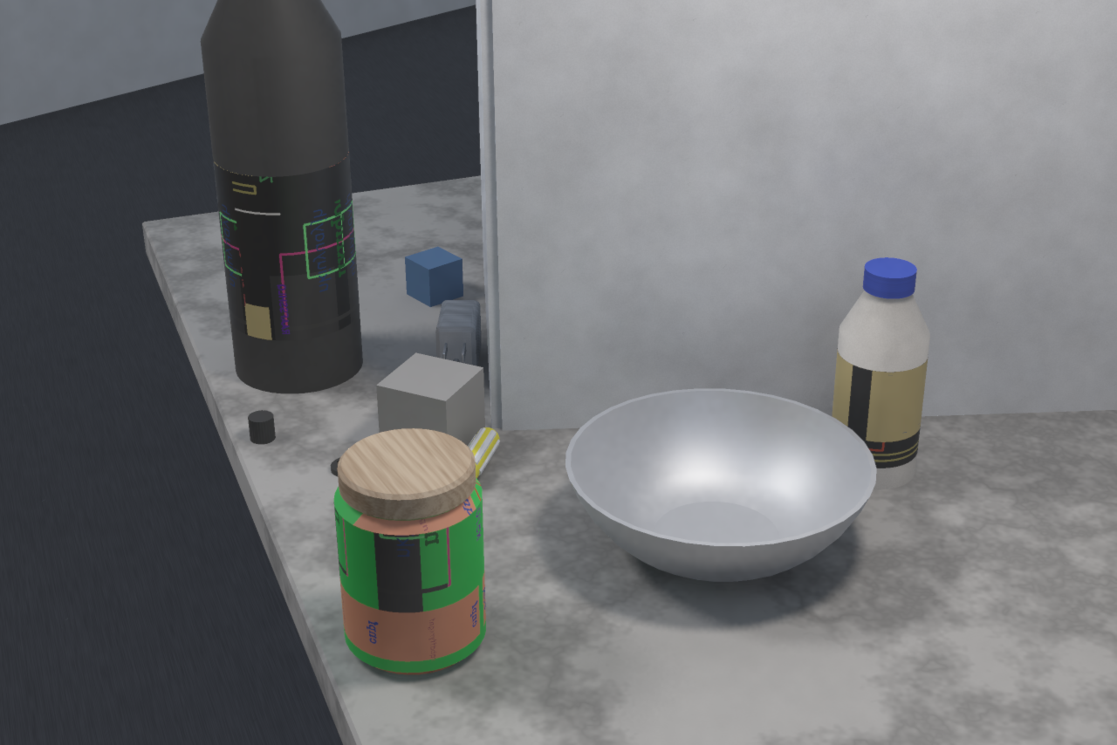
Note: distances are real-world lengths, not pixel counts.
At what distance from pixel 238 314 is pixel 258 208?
0.277ft

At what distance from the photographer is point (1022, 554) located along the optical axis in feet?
3.068

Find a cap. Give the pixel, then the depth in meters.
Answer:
[261, 427], 1.044 meters

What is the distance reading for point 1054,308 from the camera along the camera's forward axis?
3.438 feet

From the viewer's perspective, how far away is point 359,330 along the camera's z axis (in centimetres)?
113.5

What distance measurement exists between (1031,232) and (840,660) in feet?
1.075

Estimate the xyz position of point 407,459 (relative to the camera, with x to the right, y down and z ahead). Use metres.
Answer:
(-0.075, 0.043, 0.819)

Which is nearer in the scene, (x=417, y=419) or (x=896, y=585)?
(x=896, y=585)

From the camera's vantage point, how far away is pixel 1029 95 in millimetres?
981

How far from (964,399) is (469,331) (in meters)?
0.330

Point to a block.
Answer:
[433,397]

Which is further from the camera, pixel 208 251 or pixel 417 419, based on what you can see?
pixel 208 251

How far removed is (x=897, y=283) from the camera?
948mm

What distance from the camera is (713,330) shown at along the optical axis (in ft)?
3.413

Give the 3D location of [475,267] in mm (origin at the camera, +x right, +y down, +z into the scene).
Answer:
(-65, -83, 1296)

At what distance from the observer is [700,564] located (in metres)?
0.865

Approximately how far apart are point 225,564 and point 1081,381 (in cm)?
125.9

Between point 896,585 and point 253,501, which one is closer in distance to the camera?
point 896,585

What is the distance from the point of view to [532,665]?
847 mm
